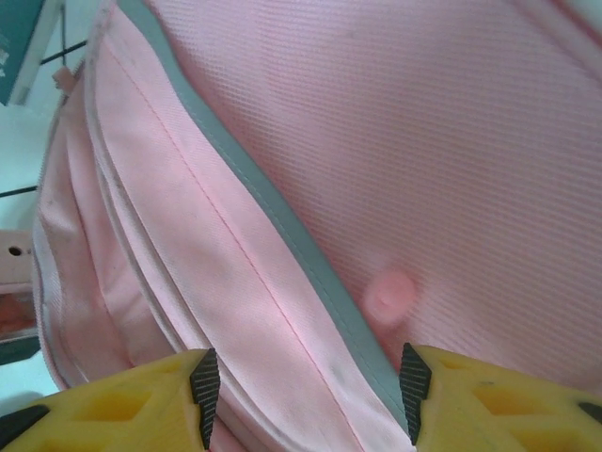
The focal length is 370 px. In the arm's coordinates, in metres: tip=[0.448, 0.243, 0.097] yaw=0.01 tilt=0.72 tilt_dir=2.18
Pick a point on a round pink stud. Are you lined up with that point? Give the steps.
Round pink stud: pixel (390, 292)
Where the gripper would land, going straight down: (346, 347)
Error right in the image ≈ 0.013 m
Error up in the image ≈ 0.017 m
Image right, in the arm's axes = (cos(yaw), sin(yaw)) = (cos(0.01), sin(0.01)) = (1.000, 0.010)
Image up, in the arm's axes = (-sin(yaw), cos(yaw)) = (-0.010, 1.000)
Move = error right × image right + error up × image up = 0.013 × (1.000, 0.010) + 0.017 × (-0.010, 1.000) = (0.013, 0.017) m
Goal = tip + move = (0.448, 0.243) + (0.013, 0.017) = (0.461, 0.260) m
Length of the move = √(0.013² + 0.017²) = 0.021 m
Lined up (within 0.02 m)? 0.021 ≥ 0.02, so no
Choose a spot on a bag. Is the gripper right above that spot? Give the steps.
Bag: pixel (376, 141)
Where the gripper would land, going straight down: (346, 347)
Error right in the image ≈ 0.013 m
Error up in the image ≈ 0.064 m
Image right, in the arm's axes = (cos(yaw), sin(yaw)) = (cos(0.01), sin(0.01)) = (1.000, 0.010)
Image up, in the arm's axes = (-sin(yaw), cos(yaw)) = (-0.010, 1.000)
Move = error right × image right + error up × image up = 0.013 × (1.000, 0.010) + 0.064 × (-0.010, 1.000) = (0.012, 0.064) m
Goal = tip + move = (0.448, 0.243) + (0.012, 0.064) = (0.460, 0.307) m
Length of the move = √(0.012² + 0.064²) = 0.065 m
Lined up (within 0.02 m)? 0.065 ≥ 0.02, so no
